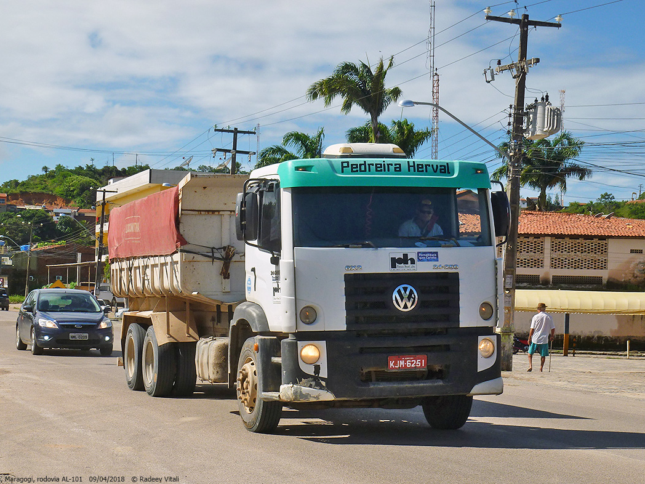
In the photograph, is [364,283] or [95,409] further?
[95,409]

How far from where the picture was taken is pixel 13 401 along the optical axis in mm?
10868

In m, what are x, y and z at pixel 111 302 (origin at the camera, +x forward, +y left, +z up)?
(58.21, 15.80, -4.54)

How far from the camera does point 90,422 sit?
30.0ft

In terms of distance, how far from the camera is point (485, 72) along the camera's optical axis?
81.7ft

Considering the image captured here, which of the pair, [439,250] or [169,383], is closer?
[439,250]

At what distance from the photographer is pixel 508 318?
70.1 feet

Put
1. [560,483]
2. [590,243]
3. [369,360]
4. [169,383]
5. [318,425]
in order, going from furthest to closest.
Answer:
1. [590,243]
2. [169,383]
3. [318,425]
4. [369,360]
5. [560,483]

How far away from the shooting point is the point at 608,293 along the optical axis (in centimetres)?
3555

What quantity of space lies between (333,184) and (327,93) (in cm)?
2493

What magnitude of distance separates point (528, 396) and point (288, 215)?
7864 mm

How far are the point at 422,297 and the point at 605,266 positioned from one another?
113ft

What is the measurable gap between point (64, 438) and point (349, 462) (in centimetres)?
313

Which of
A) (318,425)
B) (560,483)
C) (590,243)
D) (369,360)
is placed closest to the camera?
(560,483)

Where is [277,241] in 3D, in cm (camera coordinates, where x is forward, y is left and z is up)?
(793, 46, 1)

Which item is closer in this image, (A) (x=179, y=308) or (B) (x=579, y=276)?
(A) (x=179, y=308)

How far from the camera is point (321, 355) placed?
299 inches

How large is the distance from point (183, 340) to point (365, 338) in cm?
464

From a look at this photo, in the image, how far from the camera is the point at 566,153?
152 ft

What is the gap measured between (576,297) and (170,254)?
2722 cm

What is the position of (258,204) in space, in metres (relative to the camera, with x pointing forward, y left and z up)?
(8.22, 0.68, 0.40)

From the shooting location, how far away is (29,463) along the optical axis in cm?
685

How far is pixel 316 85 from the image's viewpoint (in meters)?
32.5
